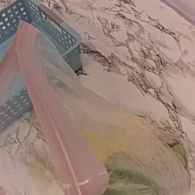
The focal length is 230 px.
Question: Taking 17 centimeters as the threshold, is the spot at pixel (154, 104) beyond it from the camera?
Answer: yes

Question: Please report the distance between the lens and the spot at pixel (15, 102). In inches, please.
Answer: 15.0 inches

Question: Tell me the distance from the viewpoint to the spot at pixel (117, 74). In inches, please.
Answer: 17.9 inches

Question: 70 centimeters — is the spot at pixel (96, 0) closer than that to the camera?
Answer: yes

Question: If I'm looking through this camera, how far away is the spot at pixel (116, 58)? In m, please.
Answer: 0.470 meters

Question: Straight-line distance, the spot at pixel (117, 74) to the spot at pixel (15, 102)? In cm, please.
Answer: 20.5 centimeters

